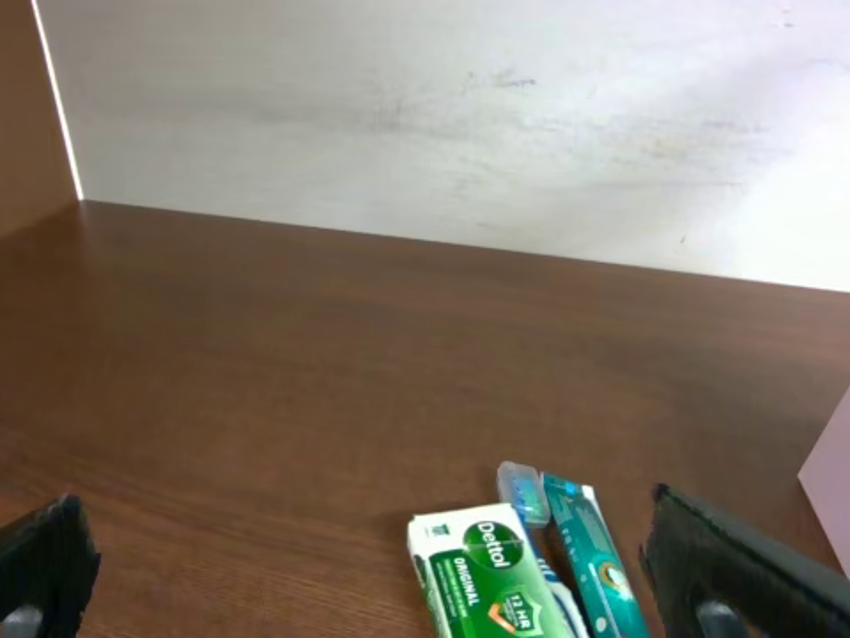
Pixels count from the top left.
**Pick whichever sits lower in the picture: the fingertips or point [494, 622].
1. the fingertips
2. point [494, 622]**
2.

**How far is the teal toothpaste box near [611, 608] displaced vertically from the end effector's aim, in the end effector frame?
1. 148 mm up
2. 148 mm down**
2.

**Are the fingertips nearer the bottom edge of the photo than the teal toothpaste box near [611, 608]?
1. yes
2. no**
2.

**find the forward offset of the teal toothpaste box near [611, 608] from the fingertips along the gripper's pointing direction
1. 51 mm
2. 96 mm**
2.

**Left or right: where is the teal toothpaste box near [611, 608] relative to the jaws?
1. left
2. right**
2.

